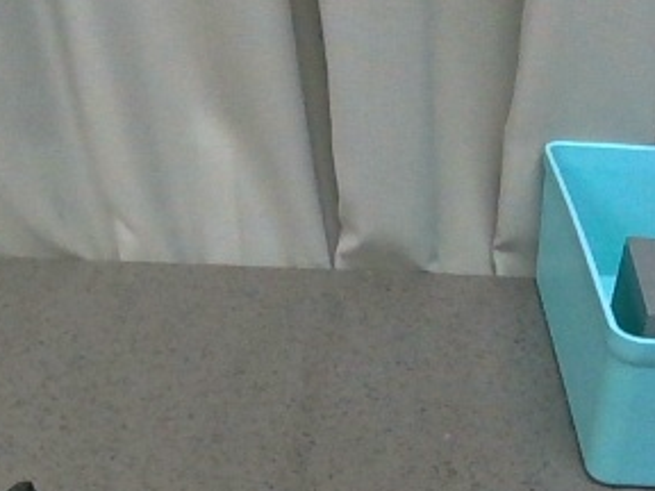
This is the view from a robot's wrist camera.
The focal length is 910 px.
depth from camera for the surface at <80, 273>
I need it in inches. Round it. approx. 26 inches
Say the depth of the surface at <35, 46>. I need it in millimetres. approx. 619 millimetres
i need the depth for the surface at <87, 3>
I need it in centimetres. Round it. approx. 59 centimetres
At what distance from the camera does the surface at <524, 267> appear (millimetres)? approx. 683 millimetres
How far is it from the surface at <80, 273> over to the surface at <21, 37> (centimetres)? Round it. approx. 17 centimetres
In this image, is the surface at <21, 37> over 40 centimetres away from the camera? yes
